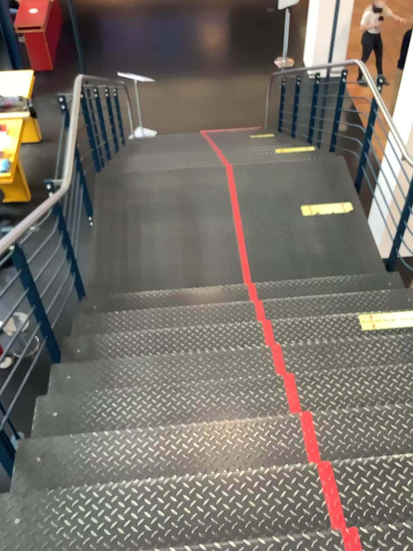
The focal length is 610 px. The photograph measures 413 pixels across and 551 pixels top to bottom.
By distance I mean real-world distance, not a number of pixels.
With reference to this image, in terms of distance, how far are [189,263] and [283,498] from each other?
8.43 feet

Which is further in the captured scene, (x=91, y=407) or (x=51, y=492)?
(x=91, y=407)

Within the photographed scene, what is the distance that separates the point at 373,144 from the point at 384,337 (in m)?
2.03

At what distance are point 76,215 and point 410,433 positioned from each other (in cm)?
280

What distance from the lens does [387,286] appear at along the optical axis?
4014 mm

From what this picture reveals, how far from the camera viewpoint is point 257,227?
4.70 m

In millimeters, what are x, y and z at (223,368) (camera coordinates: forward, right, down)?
(2963, 85, 451)

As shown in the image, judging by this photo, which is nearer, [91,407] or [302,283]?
[91,407]

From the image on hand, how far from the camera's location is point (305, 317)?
359cm

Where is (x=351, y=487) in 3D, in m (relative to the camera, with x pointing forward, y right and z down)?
(2.08, 0.49, 0.72)

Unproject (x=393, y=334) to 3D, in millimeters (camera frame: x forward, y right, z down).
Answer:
(3273, 1016, 320)

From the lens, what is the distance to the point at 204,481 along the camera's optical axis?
85.4 inches

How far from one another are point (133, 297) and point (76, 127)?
134 centimetres

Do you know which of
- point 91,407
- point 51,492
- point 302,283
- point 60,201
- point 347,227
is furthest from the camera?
point 347,227

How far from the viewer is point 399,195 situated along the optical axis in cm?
409

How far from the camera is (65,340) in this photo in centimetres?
342

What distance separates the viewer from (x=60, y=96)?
4.37 m

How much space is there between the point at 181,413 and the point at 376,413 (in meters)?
0.82

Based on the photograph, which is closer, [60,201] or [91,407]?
[91,407]

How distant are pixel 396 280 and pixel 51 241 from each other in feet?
7.46

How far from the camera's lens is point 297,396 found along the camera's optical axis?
2703 millimetres

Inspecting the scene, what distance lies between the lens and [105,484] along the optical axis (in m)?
2.19

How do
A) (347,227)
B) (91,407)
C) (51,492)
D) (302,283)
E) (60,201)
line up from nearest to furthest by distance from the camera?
1. (51,492)
2. (91,407)
3. (60,201)
4. (302,283)
5. (347,227)
